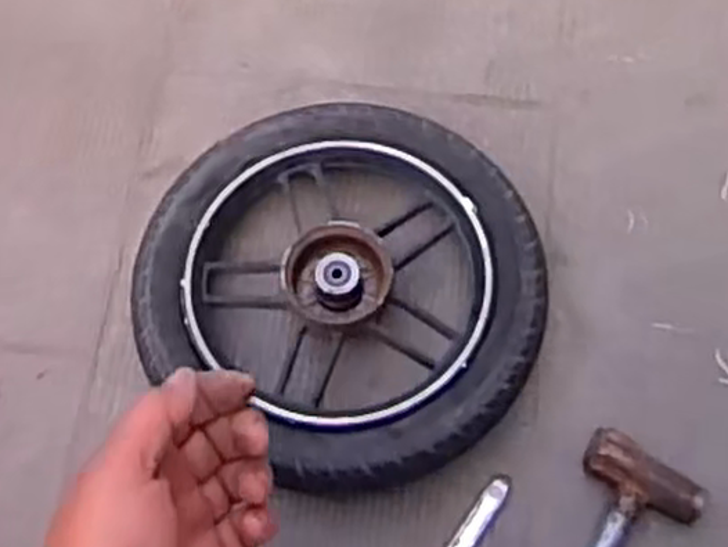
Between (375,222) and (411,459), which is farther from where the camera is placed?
(375,222)

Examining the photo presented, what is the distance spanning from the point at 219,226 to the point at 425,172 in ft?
0.62

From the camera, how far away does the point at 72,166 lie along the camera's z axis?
100.0 cm

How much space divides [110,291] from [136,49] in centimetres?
25.9

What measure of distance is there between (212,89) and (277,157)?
0.14m

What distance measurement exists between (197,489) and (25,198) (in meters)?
0.62

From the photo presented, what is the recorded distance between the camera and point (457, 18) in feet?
3.49

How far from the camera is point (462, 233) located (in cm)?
91.8

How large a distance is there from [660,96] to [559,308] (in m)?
0.24

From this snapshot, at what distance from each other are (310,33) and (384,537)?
50.2 centimetres

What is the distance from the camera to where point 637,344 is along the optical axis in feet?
2.99

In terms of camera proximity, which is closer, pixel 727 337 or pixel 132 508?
pixel 132 508

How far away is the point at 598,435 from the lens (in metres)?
0.88

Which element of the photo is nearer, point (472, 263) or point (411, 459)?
point (411, 459)

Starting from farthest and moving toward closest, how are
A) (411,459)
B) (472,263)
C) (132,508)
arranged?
1. (472,263)
2. (411,459)
3. (132,508)

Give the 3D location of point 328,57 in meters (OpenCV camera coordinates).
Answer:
(-0.035, -0.216, 1.052)

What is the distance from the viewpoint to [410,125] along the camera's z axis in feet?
3.09

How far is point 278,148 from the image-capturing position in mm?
945

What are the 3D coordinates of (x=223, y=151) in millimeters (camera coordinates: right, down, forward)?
(-125, -109, 940)

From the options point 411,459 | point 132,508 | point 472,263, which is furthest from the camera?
point 472,263

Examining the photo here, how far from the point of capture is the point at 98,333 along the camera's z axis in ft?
3.10

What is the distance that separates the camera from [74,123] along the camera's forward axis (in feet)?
3.33

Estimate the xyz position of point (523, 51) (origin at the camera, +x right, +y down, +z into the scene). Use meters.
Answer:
(0.158, -0.220, 1.045)
